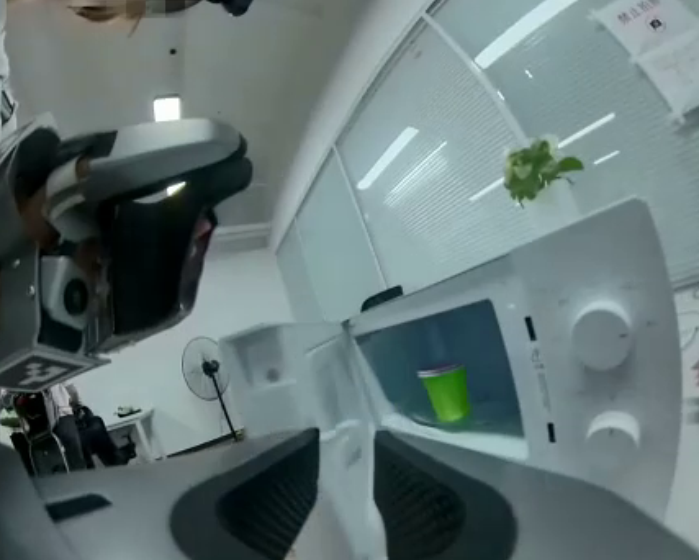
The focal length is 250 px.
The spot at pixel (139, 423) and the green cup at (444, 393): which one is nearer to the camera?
green cup at (444, 393)
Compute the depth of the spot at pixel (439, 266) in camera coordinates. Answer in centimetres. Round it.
125
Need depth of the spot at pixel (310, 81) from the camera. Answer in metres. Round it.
1.96
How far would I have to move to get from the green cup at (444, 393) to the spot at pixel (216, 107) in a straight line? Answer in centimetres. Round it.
338
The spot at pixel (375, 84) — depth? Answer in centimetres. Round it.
137
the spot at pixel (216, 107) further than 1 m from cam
yes
